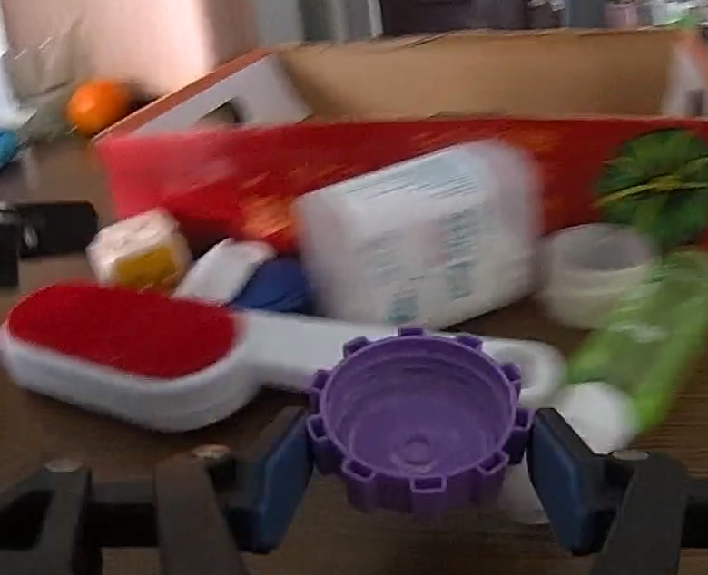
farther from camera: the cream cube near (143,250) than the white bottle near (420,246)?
Yes.
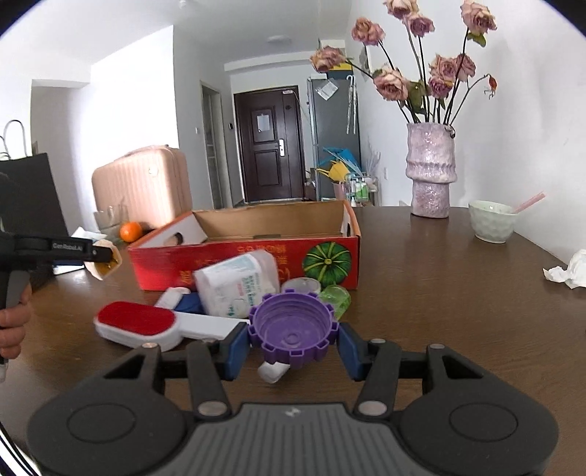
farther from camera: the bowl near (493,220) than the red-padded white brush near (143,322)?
Yes.
